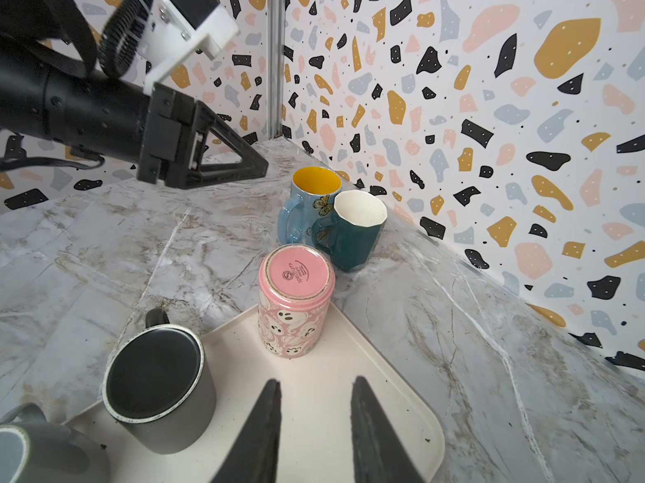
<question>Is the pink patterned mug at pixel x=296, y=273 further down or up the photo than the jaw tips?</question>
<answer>In the photo, the pink patterned mug at pixel x=296, y=273 appears further up.</answer>
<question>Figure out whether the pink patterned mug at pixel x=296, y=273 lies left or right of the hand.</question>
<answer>The answer is left.</answer>
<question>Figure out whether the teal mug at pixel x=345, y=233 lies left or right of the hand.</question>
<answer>The answer is right.</answer>
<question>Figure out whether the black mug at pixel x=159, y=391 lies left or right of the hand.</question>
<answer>The answer is left.</answer>
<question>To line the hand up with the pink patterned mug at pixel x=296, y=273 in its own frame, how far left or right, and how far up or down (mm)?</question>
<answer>The gripper should go 19 mm to the left and 90 mm down.</answer>
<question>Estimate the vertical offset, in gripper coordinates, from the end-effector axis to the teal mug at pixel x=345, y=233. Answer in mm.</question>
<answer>The TCP, moving up or down in the tool frame to center on the teal mug at pixel x=345, y=233, needs to go 98 mm down.</answer>
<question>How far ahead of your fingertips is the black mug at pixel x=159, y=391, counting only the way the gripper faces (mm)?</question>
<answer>About 93 mm, forward only.</answer>
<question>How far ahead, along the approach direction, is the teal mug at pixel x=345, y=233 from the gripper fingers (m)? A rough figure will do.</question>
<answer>0.31 m more.</answer>
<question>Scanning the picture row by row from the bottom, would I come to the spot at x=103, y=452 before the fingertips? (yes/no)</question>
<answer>Yes.</answer>
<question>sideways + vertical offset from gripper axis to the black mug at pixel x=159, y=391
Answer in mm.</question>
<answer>The in-plane displacement from the gripper axis to the black mug at pixel x=159, y=391 amounts to 130 mm to the left and 129 mm down.</answer>
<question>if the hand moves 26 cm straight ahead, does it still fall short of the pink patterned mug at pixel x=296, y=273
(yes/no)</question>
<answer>no</answer>
